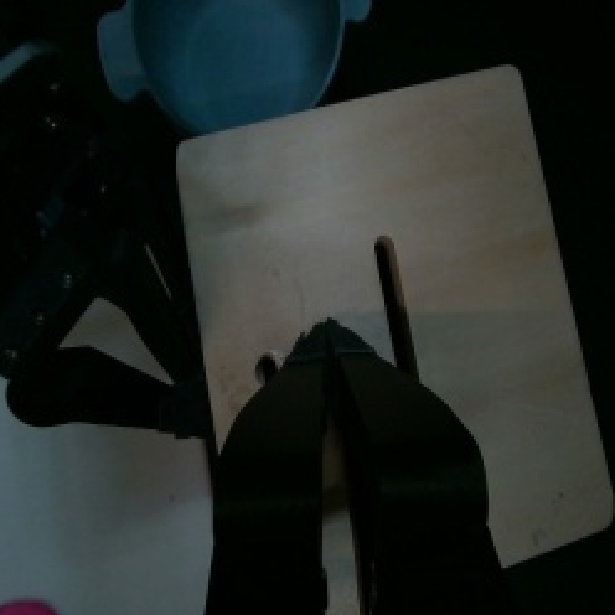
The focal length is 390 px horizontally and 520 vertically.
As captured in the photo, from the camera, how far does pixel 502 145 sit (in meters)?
0.150

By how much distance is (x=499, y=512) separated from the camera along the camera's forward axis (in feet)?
0.467

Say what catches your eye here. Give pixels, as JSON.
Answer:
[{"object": "blue-grey bowl", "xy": [236, 53]}]

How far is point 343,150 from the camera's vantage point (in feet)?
0.469

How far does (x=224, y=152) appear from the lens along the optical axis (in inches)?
5.42

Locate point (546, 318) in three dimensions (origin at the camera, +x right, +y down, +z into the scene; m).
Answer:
(0.092, 0.003, 0.149)

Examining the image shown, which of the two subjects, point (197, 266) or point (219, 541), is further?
point (197, 266)

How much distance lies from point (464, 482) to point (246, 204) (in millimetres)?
98

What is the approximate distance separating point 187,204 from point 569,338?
14.8 centimetres

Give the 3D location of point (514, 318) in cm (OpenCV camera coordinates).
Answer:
(7.8, 0.3, 14.7)

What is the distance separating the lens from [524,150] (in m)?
0.151

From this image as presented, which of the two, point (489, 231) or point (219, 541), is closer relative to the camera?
point (219, 541)

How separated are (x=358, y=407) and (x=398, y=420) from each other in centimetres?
1.0

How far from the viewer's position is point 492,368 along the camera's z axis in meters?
0.145

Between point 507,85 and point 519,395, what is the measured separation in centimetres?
9.0

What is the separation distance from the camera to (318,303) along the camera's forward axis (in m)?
0.139

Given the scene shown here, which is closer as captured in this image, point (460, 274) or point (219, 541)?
point (219, 541)

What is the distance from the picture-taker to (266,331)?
13.7cm
